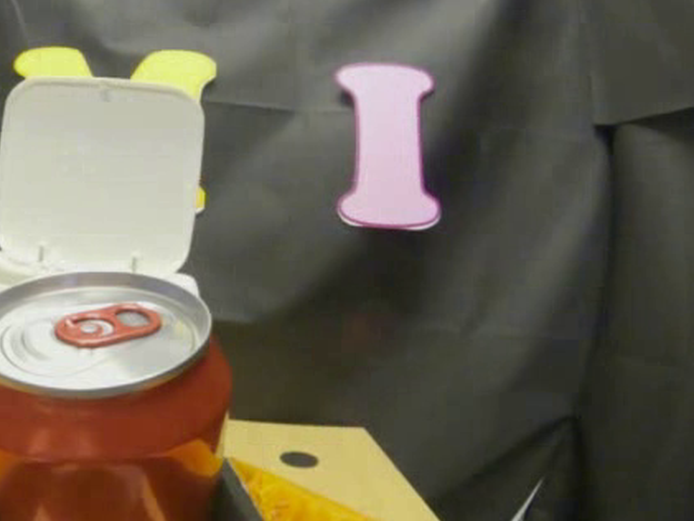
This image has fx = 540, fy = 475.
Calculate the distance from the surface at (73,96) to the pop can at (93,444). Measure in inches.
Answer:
about 17.5 inches
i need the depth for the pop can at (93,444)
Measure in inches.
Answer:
about 3.2 inches
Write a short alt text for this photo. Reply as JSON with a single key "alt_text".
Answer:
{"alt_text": "A red can with a silver top in front of an open white lid, with a pink letter I and a yellow shape on a dark cloth backdrop"}
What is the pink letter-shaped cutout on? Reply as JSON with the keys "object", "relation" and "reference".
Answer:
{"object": "pink letter-shaped cutout", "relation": "on", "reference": "dark cloth backdrop"}
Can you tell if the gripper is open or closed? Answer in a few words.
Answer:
No, it can't be clearly seen
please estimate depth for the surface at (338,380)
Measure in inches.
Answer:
about 34.4 inches
